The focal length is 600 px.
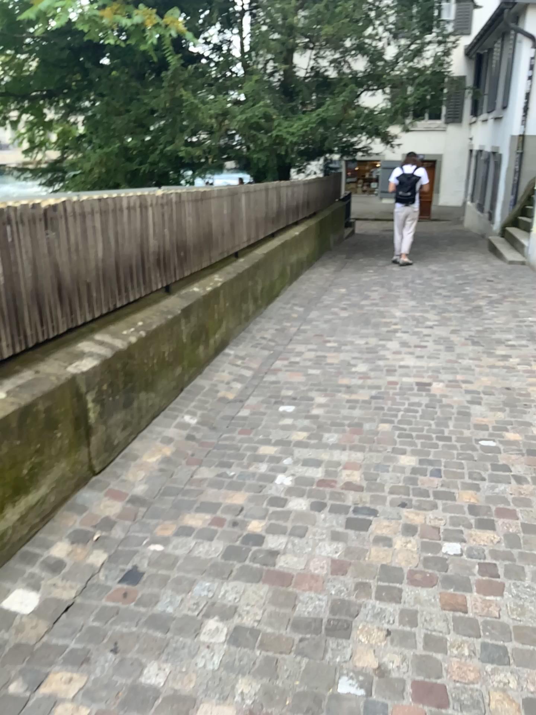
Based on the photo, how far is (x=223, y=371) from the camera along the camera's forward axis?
4473mm

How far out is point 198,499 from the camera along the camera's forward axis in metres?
2.69

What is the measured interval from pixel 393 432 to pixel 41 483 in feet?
6.17

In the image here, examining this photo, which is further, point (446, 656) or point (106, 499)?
point (106, 499)

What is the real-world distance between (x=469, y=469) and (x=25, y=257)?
7.32 feet

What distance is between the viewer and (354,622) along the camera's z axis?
6.29 ft

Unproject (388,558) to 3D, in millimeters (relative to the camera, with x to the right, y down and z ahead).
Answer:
(455, 784, 2234)

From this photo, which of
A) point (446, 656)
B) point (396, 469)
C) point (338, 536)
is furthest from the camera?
point (396, 469)

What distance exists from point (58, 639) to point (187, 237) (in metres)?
3.06

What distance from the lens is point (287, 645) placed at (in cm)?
183

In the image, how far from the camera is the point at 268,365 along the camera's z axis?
15.1 ft

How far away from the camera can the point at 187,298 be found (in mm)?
4137

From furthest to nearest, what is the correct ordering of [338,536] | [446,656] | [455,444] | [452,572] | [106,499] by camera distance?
[455,444]
[106,499]
[338,536]
[452,572]
[446,656]

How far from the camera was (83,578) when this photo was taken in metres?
2.16

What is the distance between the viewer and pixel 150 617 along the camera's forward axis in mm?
1968

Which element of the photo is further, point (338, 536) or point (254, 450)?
point (254, 450)

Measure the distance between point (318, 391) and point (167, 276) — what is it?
1.28m

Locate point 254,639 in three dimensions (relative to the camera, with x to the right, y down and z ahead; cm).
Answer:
(-4, 91, 186)

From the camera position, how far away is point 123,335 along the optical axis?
10.3ft

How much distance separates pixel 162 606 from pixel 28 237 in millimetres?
1521

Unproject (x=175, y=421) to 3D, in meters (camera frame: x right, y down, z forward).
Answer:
(-0.54, 0.43, 3.56)

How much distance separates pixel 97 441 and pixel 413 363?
8.63 ft

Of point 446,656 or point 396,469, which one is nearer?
point 446,656
